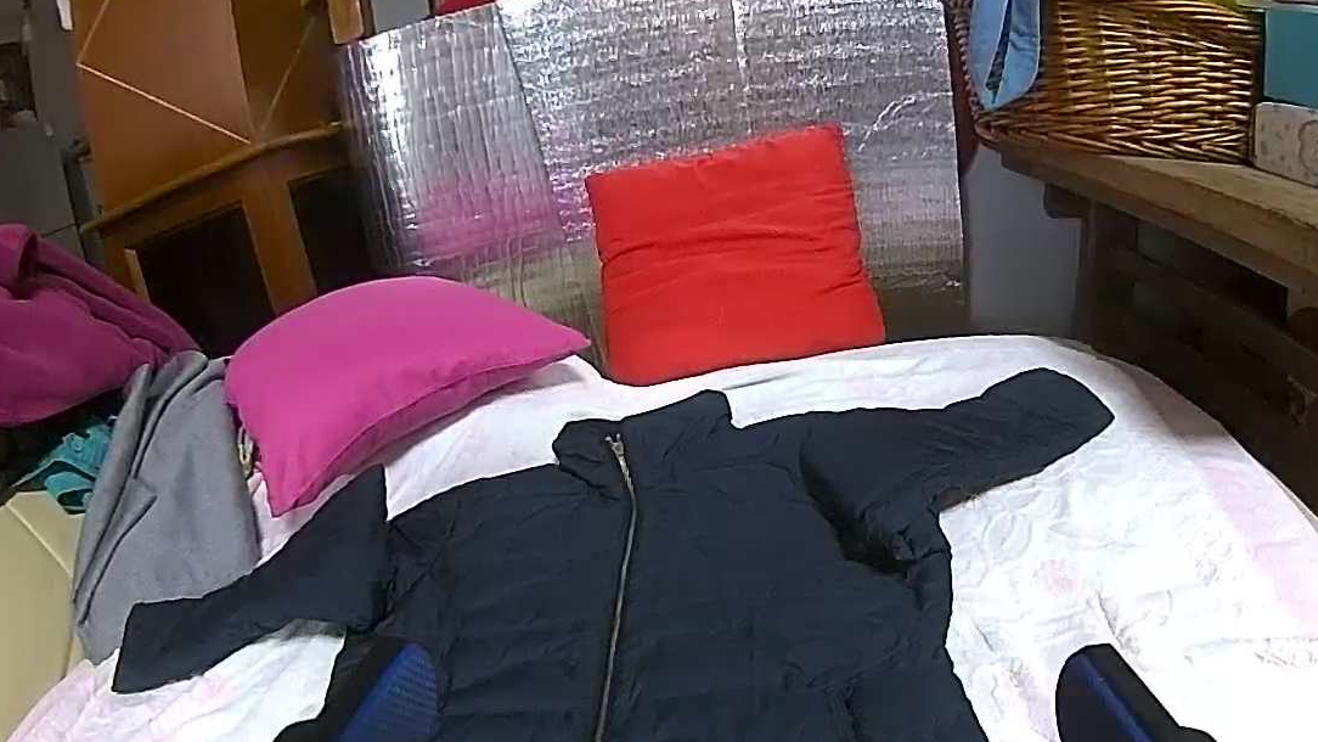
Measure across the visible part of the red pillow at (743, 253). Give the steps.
Actual size ≈ 38.8 cm
Endpoints: (603, 278), (859, 233)
Size in the image = sqrt((859 - 603)^2 + (278 - 233)^2) = 260 px
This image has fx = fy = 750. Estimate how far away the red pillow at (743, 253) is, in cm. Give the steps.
Depth = focal length * actual size / size in the image = 750 * 38.8 / 260 = 111.9 cm
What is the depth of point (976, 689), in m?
0.437
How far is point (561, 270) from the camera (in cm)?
122.1
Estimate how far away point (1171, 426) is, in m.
0.681
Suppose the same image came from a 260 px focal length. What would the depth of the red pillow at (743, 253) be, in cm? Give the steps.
Depth = focal length * actual size / size in the image = 260 * 38.8 / 260 = 38.8 cm
